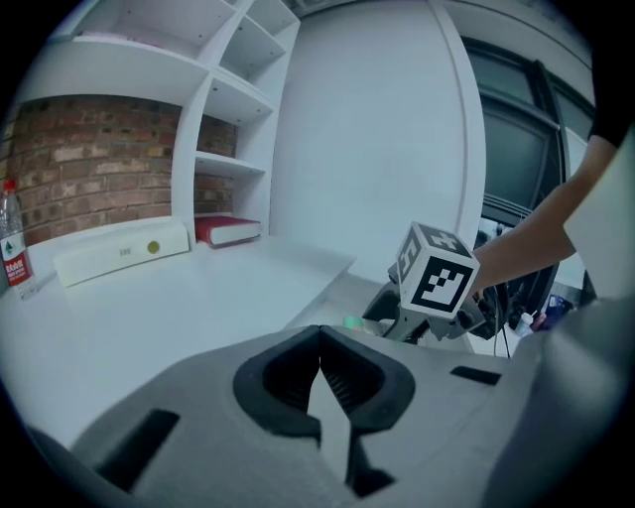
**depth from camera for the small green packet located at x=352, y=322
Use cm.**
24.1

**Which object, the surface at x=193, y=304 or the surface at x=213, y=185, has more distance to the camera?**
surface at x=213, y=185

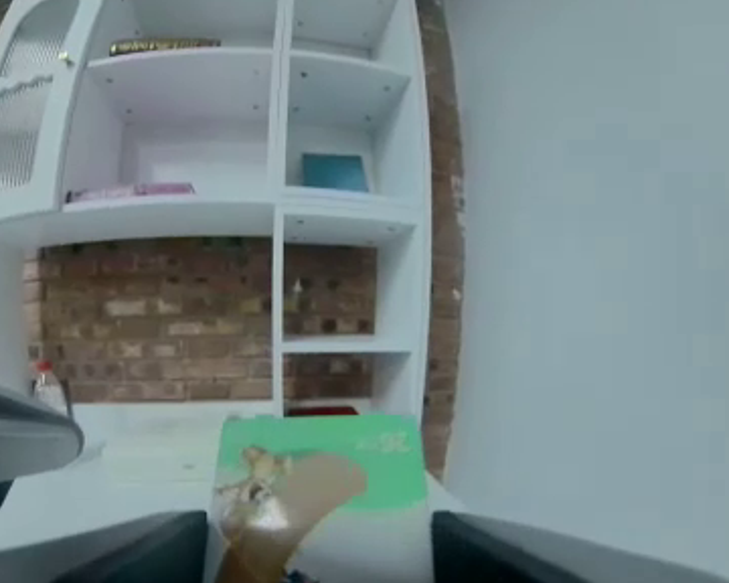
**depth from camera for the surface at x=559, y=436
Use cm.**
59.2

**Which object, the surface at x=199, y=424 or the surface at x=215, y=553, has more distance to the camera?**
surface at x=199, y=424

